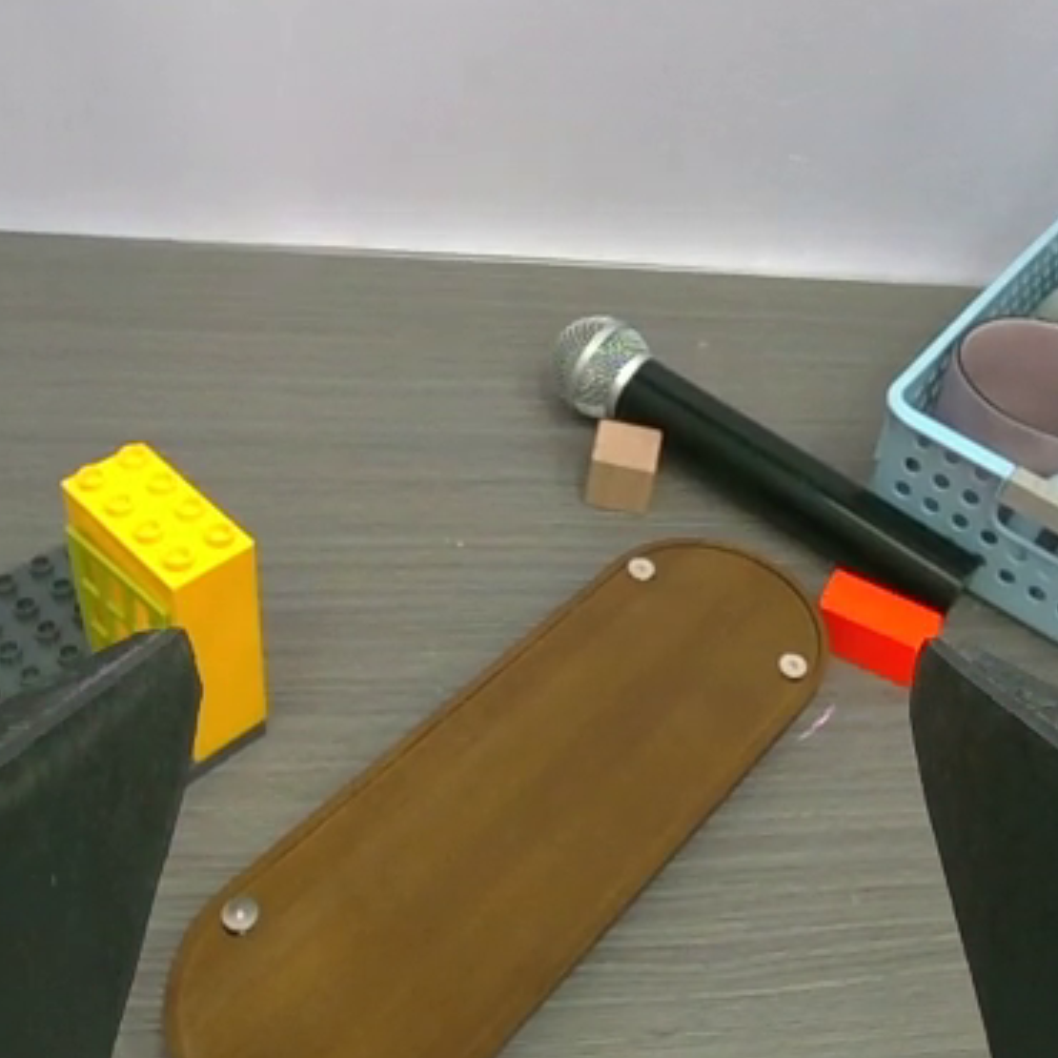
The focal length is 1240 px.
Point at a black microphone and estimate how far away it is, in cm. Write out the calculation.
Position in the image: (619, 381)
Edges: (559, 342), (964, 579)
Apparent size = √((964 - 559)² + (579 - 342)²) = 469 px
Physical size ≈ 21.9 cm
Distance = focal length × physical size / apparent size = 1240 × 21.9 / 469 = 57.9 cm
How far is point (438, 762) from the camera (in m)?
0.449
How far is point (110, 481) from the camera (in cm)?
41.6
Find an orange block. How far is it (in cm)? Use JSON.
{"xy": [879, 624], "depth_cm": 52.7}
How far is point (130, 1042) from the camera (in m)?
0.390
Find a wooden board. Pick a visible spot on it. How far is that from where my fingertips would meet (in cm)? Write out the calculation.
Where the fingertips would meet: pixel (545, 665), depth ≈ 14.9 cm
Wooden board: pixel (390, 939), depth ≈ 39.9 cm
Forward = object depth - fingertip depth = 39.9 - 14.9 = 25.0 cm
Right of the fingertips ≈ -5.6 cm
Down from the fingertips ≈ 12.0 cm
Straight-line distance = √(forward² + right² + down²) = √(25.0² + (-5.6)² + 12.0²) = 28.3 cm
